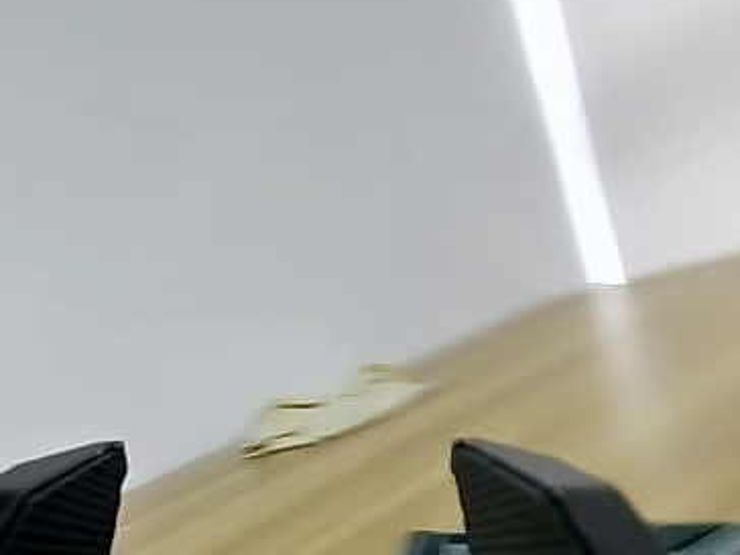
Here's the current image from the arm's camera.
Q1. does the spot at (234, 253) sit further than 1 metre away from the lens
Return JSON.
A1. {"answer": false}

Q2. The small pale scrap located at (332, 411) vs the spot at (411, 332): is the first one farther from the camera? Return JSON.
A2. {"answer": false}

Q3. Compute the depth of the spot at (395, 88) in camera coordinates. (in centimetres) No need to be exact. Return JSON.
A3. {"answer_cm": 94}

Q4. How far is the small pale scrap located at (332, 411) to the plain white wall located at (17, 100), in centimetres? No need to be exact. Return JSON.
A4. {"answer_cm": 50}

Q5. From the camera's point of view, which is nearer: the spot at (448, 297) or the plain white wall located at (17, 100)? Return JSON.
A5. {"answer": "plain white wall located at (17, 100)"}

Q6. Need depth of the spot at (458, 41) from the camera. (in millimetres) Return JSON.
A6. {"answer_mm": 1008}

